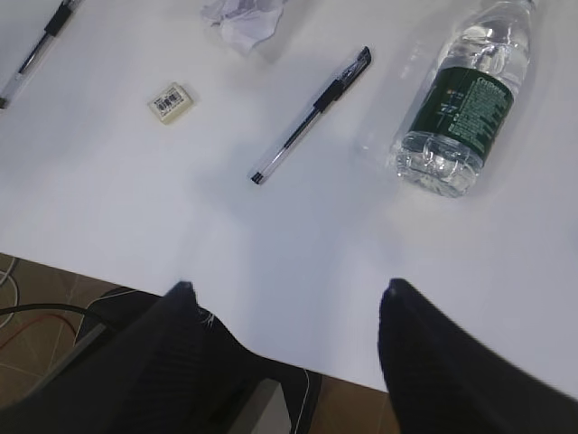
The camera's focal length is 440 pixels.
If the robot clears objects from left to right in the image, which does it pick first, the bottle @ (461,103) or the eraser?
the eraser
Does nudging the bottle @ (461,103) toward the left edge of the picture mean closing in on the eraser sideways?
yes
